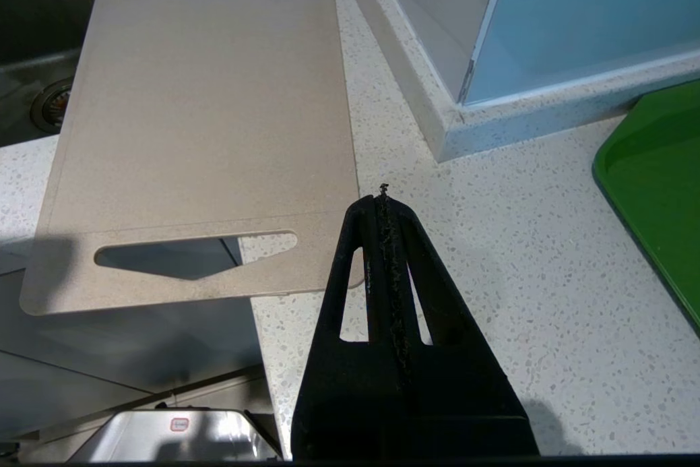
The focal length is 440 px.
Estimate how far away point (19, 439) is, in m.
1.060
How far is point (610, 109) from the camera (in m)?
0.353
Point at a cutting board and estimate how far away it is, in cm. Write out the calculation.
Pixel: (207, 116)
Edges: (56, 148), (353, 148)
Apparent size = 353 - 56 = 297 px
Physical size ≈ 25.0 cm
Depth = focal length × physical size / apparent size = 440 × 25.0 / 297 = 37.0 cm
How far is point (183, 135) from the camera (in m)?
0.367
